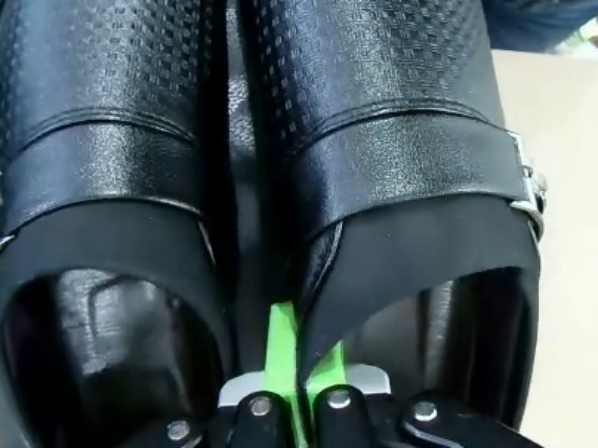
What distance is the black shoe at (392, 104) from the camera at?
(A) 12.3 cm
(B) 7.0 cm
A
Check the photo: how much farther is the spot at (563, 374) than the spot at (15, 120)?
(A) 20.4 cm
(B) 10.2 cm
A
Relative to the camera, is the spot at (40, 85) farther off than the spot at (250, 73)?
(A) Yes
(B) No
B
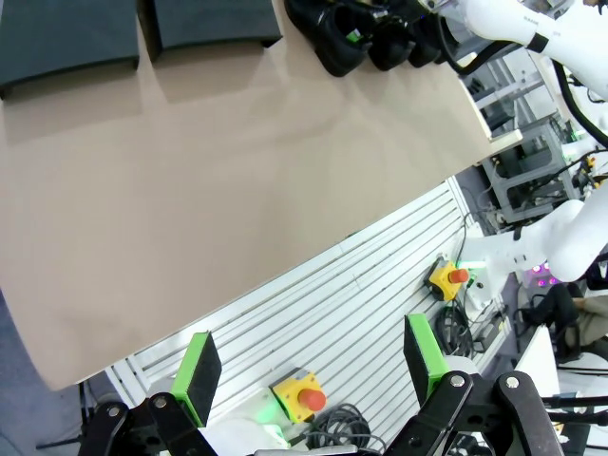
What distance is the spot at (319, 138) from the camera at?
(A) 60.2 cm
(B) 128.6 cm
A
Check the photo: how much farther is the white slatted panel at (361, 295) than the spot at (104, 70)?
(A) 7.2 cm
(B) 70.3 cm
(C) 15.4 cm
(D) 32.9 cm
D
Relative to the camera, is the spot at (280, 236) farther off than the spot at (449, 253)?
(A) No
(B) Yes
A
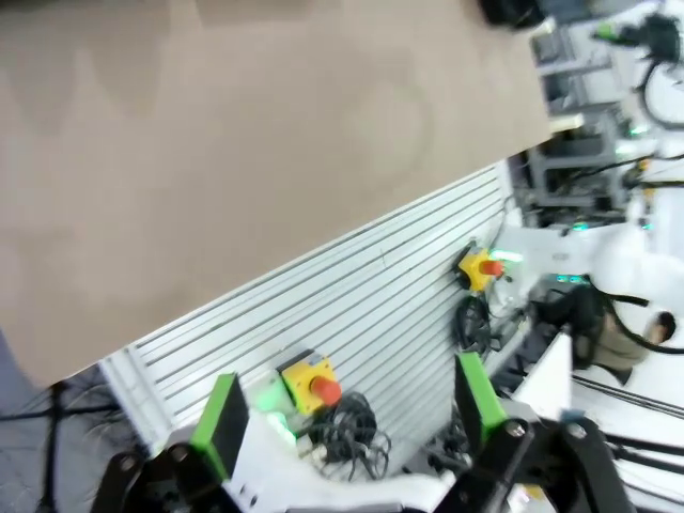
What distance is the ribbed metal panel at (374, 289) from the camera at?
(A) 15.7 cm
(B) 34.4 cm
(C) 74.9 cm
C
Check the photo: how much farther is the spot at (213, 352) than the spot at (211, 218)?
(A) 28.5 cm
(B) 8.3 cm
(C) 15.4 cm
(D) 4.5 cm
C
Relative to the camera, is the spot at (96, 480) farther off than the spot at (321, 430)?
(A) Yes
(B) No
A
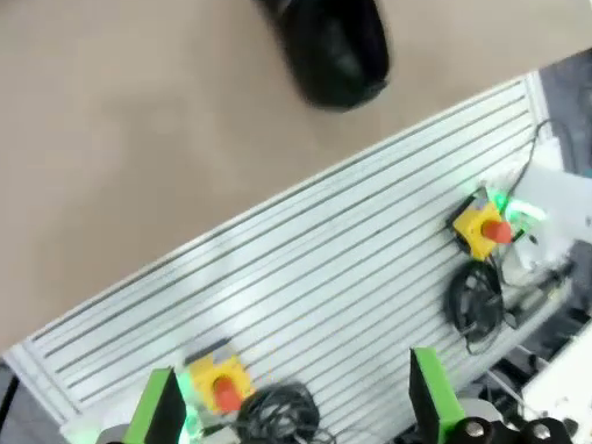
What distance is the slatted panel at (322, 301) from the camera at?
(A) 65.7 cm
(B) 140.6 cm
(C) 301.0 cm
A
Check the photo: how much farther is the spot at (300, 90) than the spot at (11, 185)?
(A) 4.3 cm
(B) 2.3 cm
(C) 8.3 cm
C
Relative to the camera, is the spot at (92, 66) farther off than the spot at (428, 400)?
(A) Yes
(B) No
A
